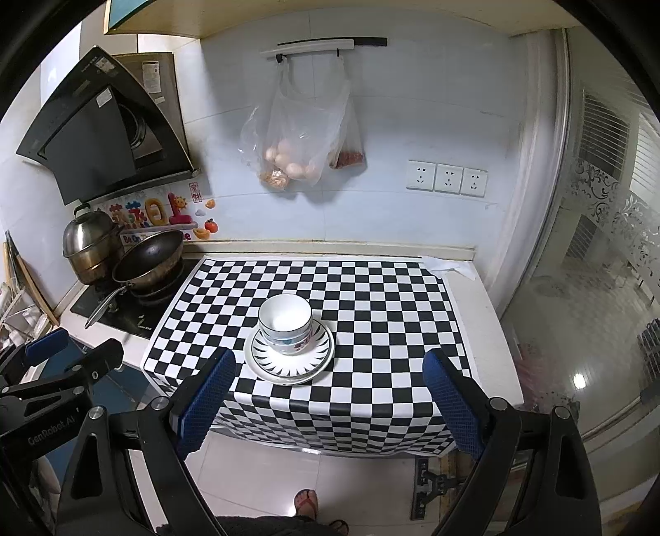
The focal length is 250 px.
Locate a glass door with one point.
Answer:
(598,268)

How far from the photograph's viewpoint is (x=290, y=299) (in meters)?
0.540

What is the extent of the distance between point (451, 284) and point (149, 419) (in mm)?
797

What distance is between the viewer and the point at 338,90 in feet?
1.592

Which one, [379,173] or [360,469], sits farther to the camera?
[360,469]

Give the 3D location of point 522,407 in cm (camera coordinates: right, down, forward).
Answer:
(45.8, 30.3, 40.6)

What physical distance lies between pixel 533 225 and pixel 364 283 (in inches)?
21.36

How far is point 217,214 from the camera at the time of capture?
841 millimetres

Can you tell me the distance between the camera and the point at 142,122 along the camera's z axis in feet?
1.620

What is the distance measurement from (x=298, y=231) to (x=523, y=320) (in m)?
0.793

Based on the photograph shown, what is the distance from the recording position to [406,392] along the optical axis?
480 millimetres

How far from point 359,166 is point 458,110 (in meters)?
0.341

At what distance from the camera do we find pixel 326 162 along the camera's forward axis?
0.625 metres

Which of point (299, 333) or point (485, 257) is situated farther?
point (485, 257)

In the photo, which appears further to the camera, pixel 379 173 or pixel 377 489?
pixel 377 489

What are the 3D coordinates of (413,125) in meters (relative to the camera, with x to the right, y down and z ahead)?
(0.231, -0.417, 0.570)

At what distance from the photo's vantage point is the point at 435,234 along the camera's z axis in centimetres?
78.8

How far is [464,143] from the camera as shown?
1.876 feet
